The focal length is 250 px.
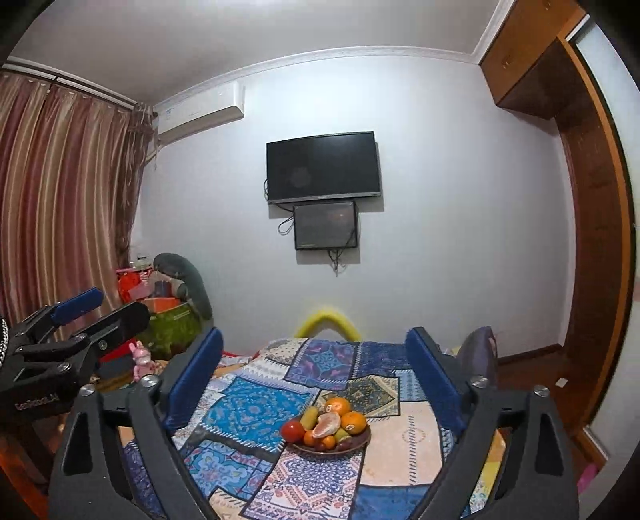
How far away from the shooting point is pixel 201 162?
1708 mm

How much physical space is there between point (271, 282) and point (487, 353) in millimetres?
1523

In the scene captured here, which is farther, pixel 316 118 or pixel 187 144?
pixel 187 144

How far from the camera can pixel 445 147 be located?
134.9cm

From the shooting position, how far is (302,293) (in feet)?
5.381

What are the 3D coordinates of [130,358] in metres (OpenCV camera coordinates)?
(-0.873, 0.448, 0.887)

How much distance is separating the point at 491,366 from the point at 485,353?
0.341 feet

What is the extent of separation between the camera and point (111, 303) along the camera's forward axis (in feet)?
4.413

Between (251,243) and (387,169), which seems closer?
(387,169)

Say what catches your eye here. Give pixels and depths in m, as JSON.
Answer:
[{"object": "banana", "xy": [309, 416], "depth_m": 0.497}]

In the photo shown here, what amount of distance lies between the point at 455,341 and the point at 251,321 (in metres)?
1.471

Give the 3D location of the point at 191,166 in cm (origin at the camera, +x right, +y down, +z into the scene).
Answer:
(-98.8, -80.1, 173.1)

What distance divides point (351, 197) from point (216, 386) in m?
1.251

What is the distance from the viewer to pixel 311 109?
1.498 m

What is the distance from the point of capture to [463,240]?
54.75 inches

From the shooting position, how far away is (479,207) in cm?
134.5

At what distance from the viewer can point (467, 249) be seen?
1.391m
